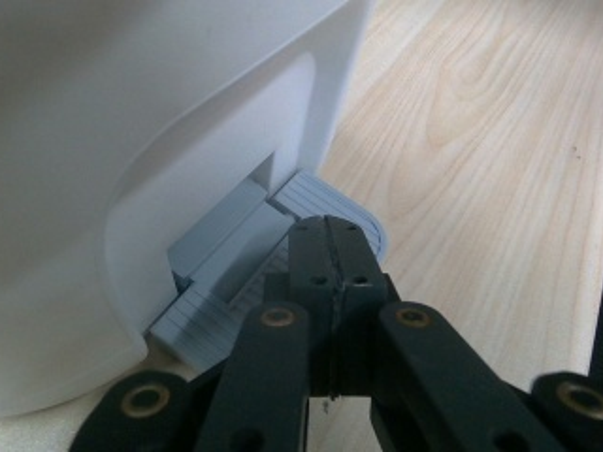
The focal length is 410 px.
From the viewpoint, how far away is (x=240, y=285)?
0.099m

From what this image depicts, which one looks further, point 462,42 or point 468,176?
point 462,42

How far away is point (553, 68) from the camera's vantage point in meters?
0.218

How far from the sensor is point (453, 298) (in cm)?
13.3

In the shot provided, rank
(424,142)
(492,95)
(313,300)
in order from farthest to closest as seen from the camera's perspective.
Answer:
(492,95)
(424,142)
(313,300)

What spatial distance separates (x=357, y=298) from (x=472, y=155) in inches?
4.72

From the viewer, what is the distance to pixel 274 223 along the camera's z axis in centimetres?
11.3

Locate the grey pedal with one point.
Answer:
(260,274)

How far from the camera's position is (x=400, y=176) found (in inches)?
6.29

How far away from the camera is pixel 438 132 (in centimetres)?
17.7

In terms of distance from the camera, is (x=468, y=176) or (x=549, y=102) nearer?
(x=468, y=176)

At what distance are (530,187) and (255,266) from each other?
0.122m

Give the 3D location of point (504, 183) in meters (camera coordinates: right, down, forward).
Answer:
(0.080, -0.017, 0.165)

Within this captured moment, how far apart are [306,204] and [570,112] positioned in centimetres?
15.5

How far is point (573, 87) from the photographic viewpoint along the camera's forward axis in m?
0.210

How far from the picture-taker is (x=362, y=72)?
194 mm

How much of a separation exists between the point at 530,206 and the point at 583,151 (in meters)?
0.048

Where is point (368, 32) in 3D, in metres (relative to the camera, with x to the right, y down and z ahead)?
(0.035, -0.100, 0.214)
